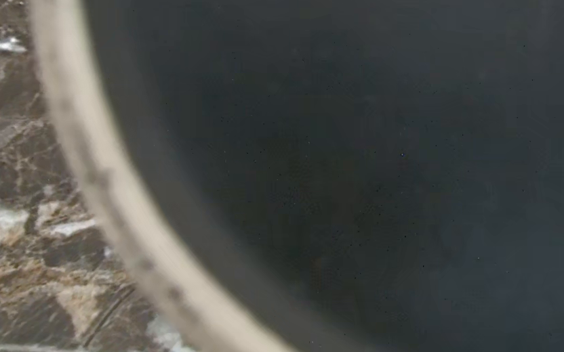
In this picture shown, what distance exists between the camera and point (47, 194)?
0.17m

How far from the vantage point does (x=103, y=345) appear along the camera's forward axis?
164 mm

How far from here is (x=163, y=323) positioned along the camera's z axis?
0.529 ft

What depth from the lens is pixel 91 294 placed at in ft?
0.54

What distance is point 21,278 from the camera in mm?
169
